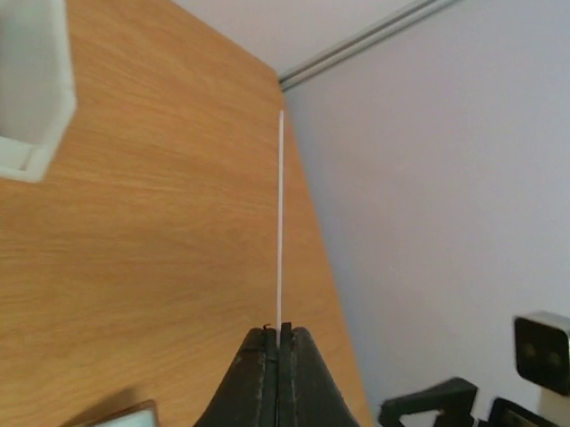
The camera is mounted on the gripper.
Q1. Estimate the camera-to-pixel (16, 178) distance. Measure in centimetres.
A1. Maybe 31.6 centimeters.

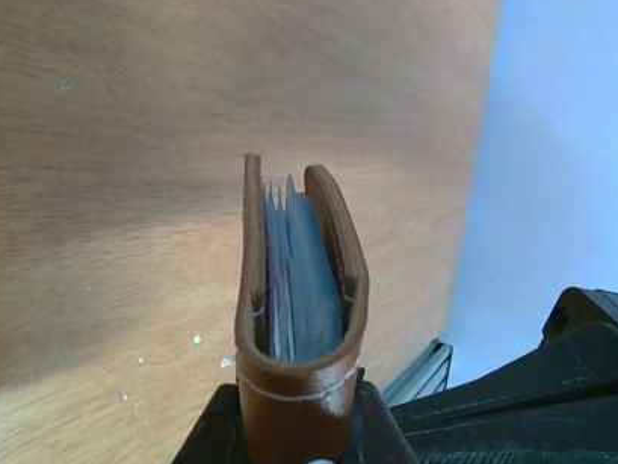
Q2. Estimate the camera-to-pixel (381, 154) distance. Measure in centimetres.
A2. Maybe 40.4 centimeters.

